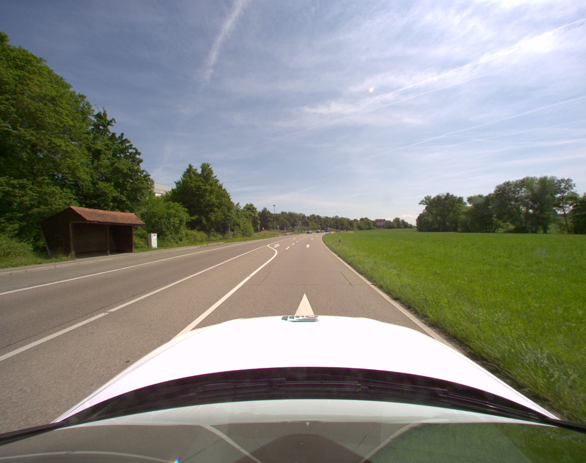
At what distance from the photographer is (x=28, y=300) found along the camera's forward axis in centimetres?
526

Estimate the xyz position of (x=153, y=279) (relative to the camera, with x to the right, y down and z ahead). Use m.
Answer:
(-4.49, 1.53, 7.38)

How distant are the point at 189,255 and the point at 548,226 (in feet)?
335

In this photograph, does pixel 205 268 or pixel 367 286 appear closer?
pixel 367 286

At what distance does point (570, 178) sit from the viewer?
202ft

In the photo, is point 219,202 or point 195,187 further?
point 219,202

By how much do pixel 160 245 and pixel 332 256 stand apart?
17940 mm

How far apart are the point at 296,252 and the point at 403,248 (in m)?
7.44

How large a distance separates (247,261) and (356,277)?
593 cm

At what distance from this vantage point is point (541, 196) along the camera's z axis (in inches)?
2717

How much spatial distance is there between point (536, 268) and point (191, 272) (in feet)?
38.5

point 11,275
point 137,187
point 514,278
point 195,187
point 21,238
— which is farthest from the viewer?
point 195,187

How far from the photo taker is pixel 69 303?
4.93 meters

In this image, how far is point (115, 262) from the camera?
1219 centimetres

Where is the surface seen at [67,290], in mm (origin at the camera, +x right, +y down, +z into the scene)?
(-6025, 1549, 6162)

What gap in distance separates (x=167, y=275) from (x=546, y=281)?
11.3 meters

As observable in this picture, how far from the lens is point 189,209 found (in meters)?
34.3

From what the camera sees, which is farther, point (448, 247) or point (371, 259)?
point (448, 247)

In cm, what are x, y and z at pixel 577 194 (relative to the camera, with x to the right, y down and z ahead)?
(7816, -998, 6054)

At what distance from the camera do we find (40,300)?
5.21m

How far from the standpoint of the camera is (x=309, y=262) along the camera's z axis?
36.4 feet

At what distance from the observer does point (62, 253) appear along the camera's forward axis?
13.3 metres

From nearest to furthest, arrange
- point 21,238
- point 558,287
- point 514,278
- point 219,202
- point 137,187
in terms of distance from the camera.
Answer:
point 558,287 < point 514,278 < point 21,238 < point 137,187 < point 219,202
